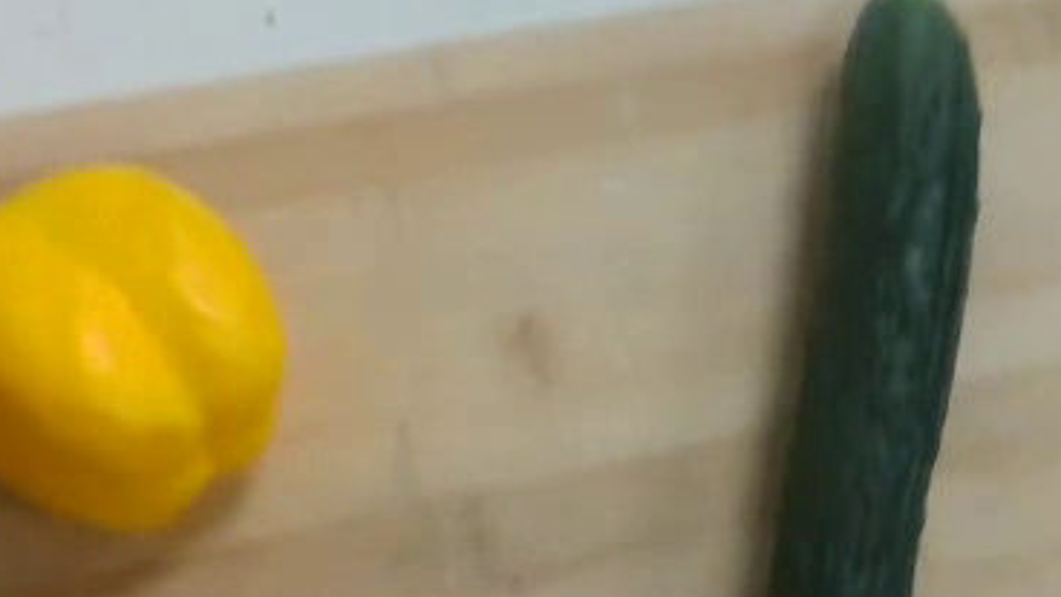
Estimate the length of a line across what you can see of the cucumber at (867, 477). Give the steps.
True size ≈ 3.4 cm
Edge pixels: (786, 462), (927, 488)
Apparent size = √((927 - 786)² + (488 - 462)²) = 143 px
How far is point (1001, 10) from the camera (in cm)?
51.0
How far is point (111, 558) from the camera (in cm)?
42.3
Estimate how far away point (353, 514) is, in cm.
43.1
